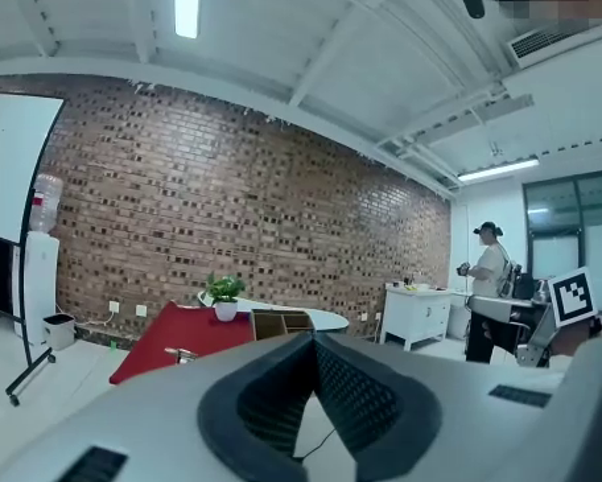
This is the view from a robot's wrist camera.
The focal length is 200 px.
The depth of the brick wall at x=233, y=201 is 212.1 cm.
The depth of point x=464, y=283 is 377.3 cm.
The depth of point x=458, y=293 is 309.1 cm.
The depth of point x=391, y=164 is 323.9 cm.
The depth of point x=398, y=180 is 335.3 cm.
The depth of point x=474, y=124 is 209.0 cm.
